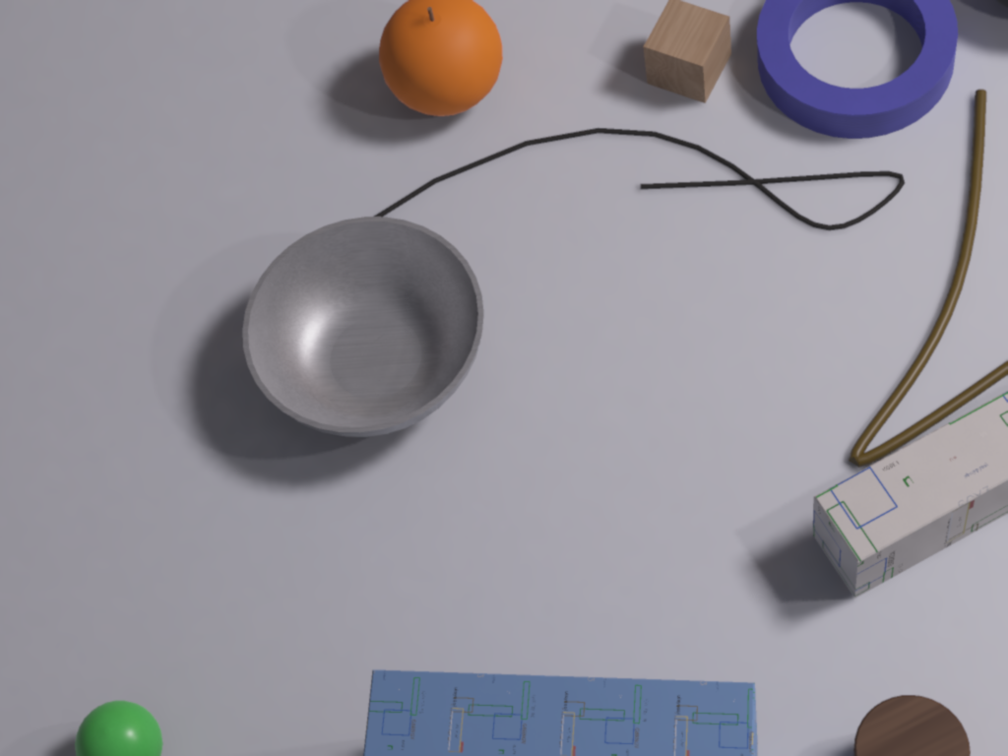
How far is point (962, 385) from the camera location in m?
1.10

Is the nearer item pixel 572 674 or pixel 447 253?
pixel 572 674

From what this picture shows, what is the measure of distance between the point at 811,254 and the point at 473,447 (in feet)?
0.70

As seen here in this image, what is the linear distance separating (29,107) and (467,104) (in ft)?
0.89

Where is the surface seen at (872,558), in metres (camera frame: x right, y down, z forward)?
(0.178, 0.087, 1.018)

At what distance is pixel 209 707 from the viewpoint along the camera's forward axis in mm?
1071

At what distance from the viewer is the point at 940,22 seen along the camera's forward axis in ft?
3.86

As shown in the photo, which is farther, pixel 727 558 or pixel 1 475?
pixel 1 475

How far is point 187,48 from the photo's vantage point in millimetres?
1260

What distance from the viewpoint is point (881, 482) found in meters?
1.03

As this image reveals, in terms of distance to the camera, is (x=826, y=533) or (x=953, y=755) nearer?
(x=953, y=755)

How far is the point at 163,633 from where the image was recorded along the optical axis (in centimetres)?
109.2

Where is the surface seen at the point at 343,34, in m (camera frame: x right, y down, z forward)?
(-0.096, -0.204, 1.250)

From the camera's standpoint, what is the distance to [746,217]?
3.811 feet

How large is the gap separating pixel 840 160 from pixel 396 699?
41.5cm

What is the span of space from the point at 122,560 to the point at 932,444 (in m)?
0.42

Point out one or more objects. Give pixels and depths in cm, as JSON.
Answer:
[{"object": "cube", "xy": [687, 49], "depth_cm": 117.2}, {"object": "bowl", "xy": [363, 326], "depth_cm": 115.5}]

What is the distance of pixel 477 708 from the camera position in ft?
3.12
